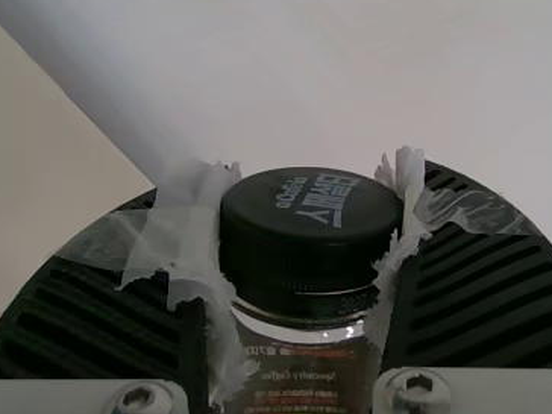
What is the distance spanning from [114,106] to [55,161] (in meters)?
0.103

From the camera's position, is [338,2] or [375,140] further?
[375,140]

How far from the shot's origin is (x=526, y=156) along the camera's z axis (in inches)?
22.60

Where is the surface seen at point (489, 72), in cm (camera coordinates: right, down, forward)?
(18.7, -11.8, 49.5)

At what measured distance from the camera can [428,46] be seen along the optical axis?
0.484 m

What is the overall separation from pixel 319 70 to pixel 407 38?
0.285ft

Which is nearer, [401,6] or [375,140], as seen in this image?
[401,6]

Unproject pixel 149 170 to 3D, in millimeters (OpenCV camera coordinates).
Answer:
(-140, -42, 687)

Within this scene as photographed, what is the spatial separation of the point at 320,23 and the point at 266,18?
1.78 inches

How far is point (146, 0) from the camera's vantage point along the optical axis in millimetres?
485

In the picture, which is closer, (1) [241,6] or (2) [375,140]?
(1) [241,6]

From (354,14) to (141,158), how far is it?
1.000 feet

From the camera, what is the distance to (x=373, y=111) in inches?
22.01

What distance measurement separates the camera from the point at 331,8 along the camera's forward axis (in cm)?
46.6

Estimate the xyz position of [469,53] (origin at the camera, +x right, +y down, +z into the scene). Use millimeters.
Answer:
(165, -131, 483)

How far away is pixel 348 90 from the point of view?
1.777 ft

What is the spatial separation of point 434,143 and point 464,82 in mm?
88

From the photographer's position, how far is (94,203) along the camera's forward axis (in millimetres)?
563

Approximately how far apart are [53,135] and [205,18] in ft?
0.527

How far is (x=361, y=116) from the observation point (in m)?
0.568

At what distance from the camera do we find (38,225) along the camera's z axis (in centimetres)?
50.5
